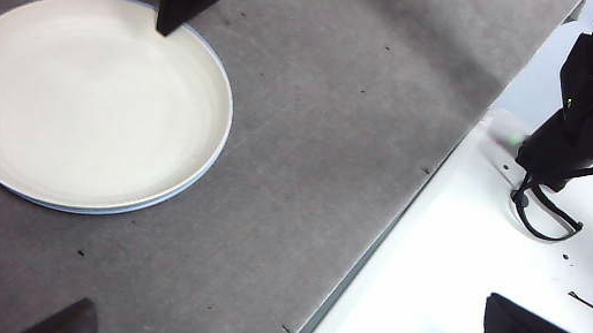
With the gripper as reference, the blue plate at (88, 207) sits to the left.
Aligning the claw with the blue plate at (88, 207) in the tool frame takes 0.15m left and 0.08m down.
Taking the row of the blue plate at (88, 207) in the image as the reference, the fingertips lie below it.
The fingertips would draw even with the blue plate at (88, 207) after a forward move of 0.24m.
